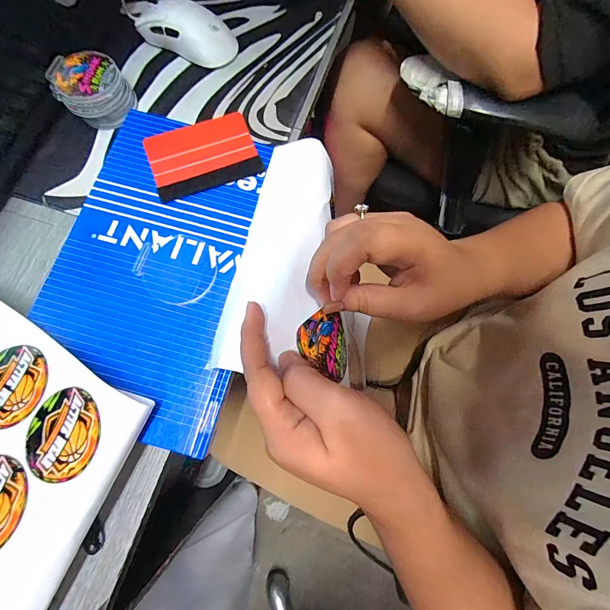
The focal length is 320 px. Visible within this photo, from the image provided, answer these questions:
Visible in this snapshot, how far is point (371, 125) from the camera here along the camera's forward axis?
570 millimetres

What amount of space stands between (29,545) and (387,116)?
2.199 feet

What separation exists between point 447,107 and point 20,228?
20.06 inches

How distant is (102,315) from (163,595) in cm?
47.2

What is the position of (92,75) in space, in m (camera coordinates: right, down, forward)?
(-0.221, -0.240, 0.335)

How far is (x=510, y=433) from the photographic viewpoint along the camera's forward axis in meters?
0.237

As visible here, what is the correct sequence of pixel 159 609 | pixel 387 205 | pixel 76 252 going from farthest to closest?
pixel 387 205 > pixel 159 609 > pixel 76 252

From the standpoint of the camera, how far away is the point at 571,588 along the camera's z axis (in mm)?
166

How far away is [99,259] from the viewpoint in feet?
0.933

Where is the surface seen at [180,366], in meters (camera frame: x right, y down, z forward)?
(-0.101, 0.050, 0.261)

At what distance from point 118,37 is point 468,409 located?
593 millimetres

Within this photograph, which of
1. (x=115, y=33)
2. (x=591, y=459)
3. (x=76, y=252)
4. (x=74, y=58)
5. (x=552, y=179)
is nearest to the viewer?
(x=591, y=459)

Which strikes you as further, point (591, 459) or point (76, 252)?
point (76, 252)

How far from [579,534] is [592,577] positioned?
17mm

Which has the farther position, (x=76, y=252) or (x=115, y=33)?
(x=115, y=33)

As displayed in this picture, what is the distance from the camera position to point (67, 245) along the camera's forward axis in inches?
11.36

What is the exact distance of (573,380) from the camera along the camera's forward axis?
21.6 centimetres

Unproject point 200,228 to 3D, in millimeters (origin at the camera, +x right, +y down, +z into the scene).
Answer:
(-96, -70, 293)

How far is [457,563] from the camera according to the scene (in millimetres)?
195

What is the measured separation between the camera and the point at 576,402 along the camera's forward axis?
0.689 ft

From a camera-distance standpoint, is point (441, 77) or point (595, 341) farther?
point (441, 77)

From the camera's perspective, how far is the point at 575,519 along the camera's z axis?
0.173m

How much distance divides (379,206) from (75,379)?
2.277 feet
